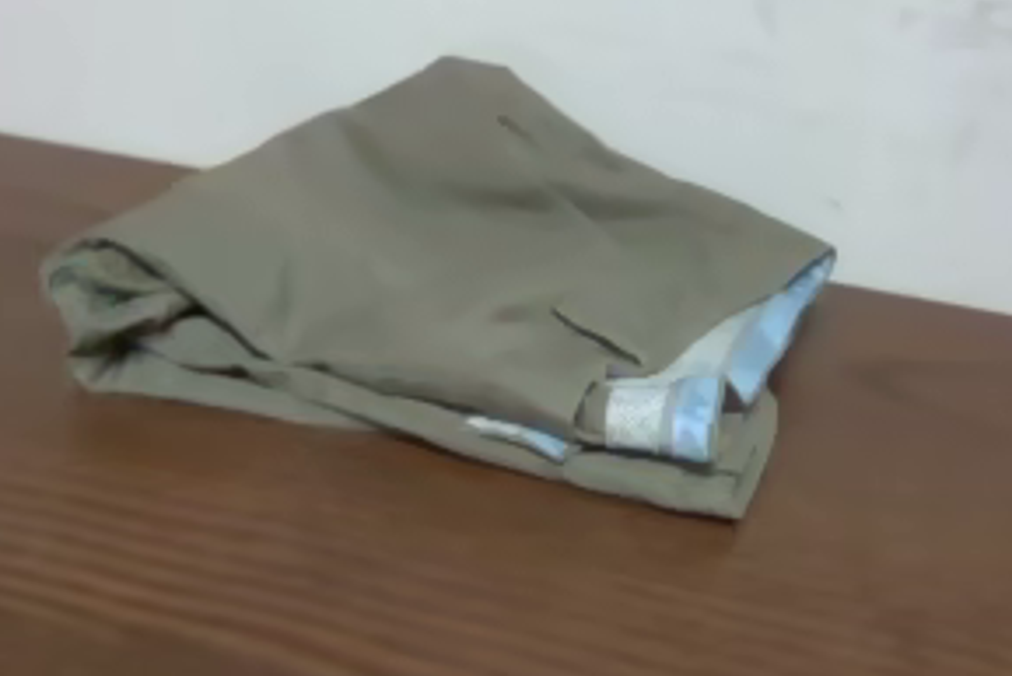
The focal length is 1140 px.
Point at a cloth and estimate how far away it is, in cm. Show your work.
Location: (435, 278)
Opposite edges: (154, 198), (792, 330)
Size in the image = sqrt((792 - 154)**2 + (330 - 198)**2) = 652 px
Physical size ~ 26.5 cm
Distance from the camera = focal length * physical size / size in the image = 1140 * 26.5 / 652 = 46.3 cm
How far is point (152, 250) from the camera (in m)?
0.41
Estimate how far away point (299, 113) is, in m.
0.61
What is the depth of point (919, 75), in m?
0.56
